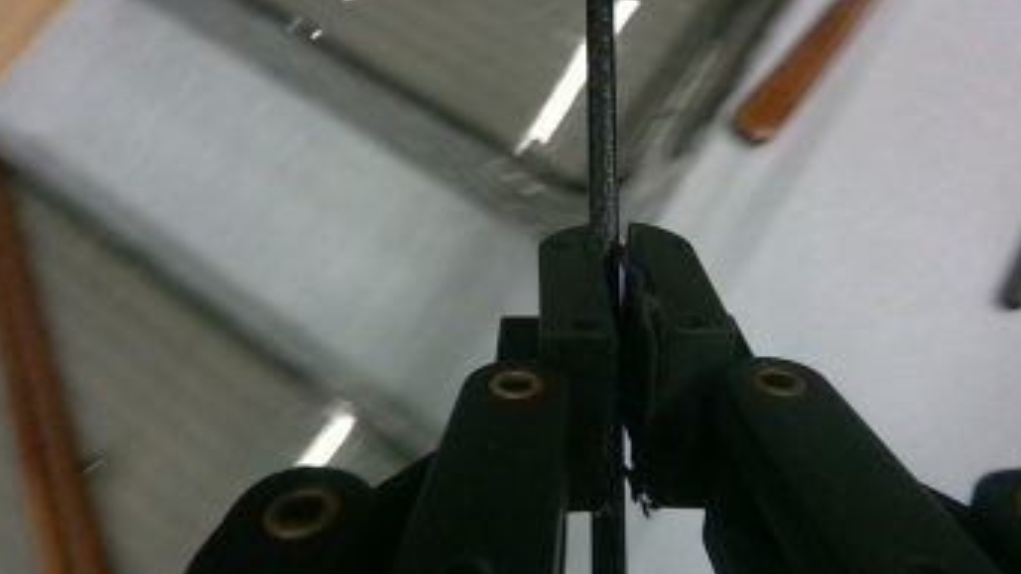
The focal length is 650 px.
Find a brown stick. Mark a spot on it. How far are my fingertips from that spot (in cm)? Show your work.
Where the fingertips would meet: pixel (603, 302), depth ≈ 11.4 cm
Brown stick: pixel (22, 349), depth ≈ 23.2 cm
Ahead = object depth - fingertip depth = 23.2 - 11.4 = 11.8 cm
Right of the fingertips ≈ -20.0 cm
Down from the fingertips ≈ 2.5 cm
Distance = √(ahead² + right² + down²) = √(11.8² + (-20.0)² + 2.5²) = 23.4 cm
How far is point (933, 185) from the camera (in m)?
0.22
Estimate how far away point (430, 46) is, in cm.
25.2
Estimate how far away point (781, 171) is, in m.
0.22
